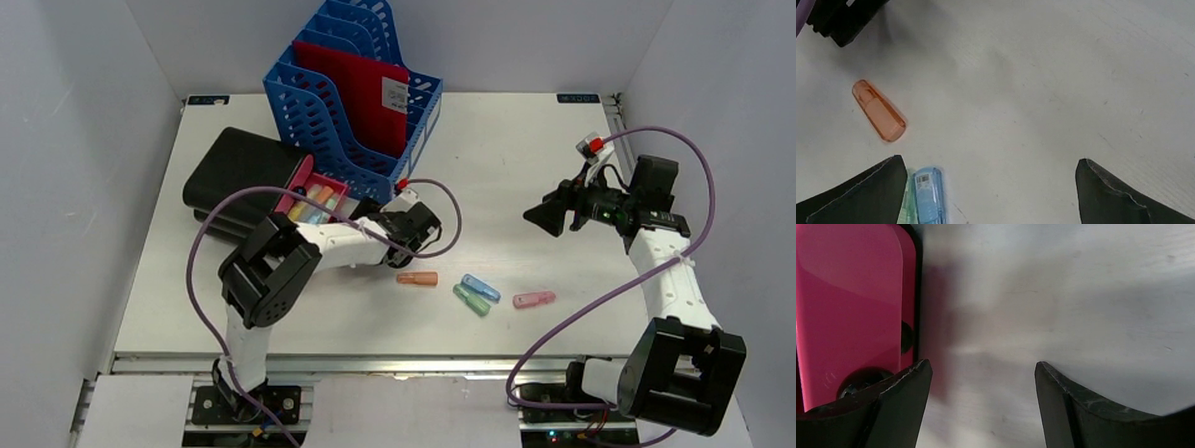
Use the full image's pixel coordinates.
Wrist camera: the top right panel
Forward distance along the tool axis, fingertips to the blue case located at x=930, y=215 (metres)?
approximately 0.065 metres
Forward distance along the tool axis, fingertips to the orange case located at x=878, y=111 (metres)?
approximately 0.170 metres
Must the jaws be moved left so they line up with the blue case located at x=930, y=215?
yep
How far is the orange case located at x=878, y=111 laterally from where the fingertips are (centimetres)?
left by 12.3 centimetres
